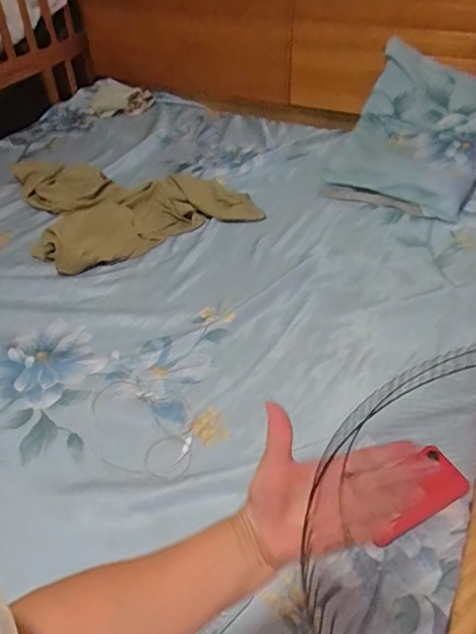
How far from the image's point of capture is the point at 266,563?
16.40 inches

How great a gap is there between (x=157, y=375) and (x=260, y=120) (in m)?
1.001

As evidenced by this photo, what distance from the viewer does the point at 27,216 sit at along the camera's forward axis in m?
1.239

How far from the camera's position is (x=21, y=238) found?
3.880ft

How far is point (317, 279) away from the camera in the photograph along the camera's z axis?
1020mm

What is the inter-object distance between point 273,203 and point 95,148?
0.591 metres

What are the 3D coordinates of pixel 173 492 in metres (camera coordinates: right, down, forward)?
(-0.086, 0.233, 0.698)

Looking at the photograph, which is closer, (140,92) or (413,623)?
(413,623)

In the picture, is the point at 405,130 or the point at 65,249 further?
the point at 405,130

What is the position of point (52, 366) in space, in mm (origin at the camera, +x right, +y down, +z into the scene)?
(-309, 81, 868)

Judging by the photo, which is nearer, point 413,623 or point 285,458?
point 285,458

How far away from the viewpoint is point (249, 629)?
590mm

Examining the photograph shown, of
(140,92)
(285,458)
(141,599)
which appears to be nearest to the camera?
(141,599)

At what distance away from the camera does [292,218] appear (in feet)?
3.898

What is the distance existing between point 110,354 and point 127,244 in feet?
1.091

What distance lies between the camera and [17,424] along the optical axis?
31.40 inches

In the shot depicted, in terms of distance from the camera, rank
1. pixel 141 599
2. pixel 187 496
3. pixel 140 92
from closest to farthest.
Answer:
1. pixel 141 599
2. pixel 187 496
3. pixel 140 92

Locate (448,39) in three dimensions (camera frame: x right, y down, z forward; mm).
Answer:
(530, -695, 1251)

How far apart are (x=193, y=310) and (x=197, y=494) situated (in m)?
0.364

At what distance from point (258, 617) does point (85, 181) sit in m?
1.011

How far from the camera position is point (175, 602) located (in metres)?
0.377

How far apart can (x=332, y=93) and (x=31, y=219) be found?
2.992 ft

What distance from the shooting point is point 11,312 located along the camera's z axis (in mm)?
975
